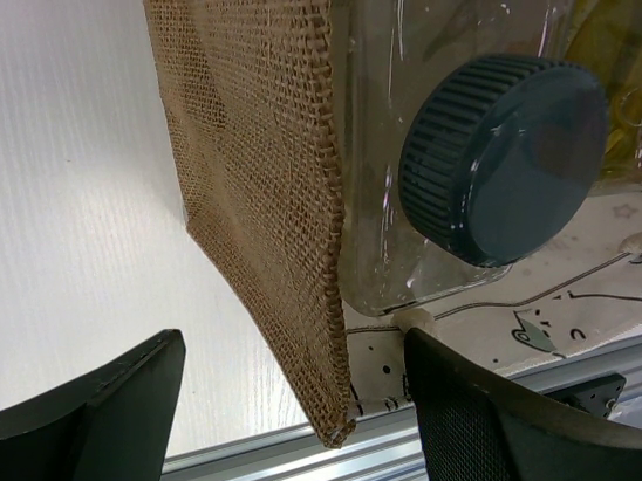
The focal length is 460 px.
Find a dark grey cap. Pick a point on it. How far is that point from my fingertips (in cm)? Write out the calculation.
Where the fingertips would meet: pixel (290, 340), depth ≈ 14.9 cm
Dark grey cap: pixel (504, 158), depth ≈ 7.0 cm
Forward = object depth - fingertip depth = 7.0 - 14.9 = -7.9 cm
Right of the fingertips ≈ 3.2 cm
Down from the fingertips ≈ -3.8 cm
Straight-line distance = √(forward² + right² + down²) = √((-7.9)² + 3.2² + (-3.8)²) = 9.3 cm
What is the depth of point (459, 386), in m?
0.10
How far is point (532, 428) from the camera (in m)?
0.07
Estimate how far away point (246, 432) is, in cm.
34.7
